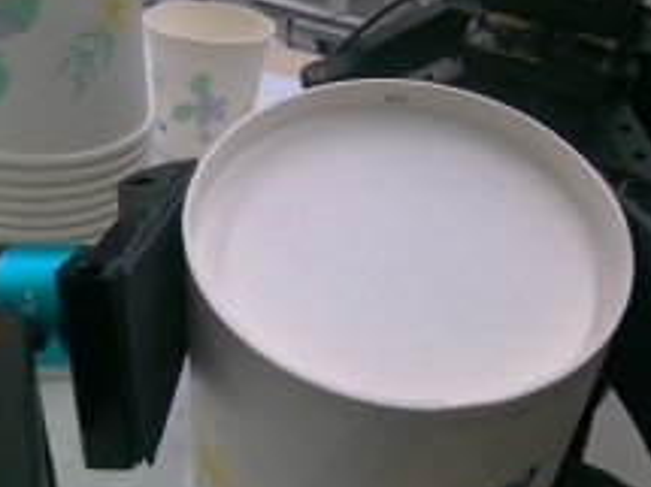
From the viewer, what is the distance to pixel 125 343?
0.076 metres

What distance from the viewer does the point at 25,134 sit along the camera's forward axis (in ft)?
0.628

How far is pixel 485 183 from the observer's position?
96 millimetres

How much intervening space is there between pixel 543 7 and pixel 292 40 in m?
2.284

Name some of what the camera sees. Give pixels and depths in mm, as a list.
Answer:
- single cup [207, 68]: 341 mm

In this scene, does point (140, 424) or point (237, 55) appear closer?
point (140, 424)

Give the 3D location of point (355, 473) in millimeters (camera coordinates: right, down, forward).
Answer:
(4, 27, 78)

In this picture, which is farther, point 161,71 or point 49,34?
point 161,71

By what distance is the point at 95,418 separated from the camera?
0.265ft

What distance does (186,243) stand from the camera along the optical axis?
83 millimetres

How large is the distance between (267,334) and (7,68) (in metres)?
0.144

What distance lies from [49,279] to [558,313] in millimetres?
62

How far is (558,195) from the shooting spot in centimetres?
9.5

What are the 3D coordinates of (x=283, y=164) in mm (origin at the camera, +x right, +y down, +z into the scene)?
(-6, -12, 97)

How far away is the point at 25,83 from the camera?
18.4 centimetres

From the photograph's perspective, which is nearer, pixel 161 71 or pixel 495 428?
pixel 495 428

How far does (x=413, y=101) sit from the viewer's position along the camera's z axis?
0.344 ft

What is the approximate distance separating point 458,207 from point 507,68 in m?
0.109
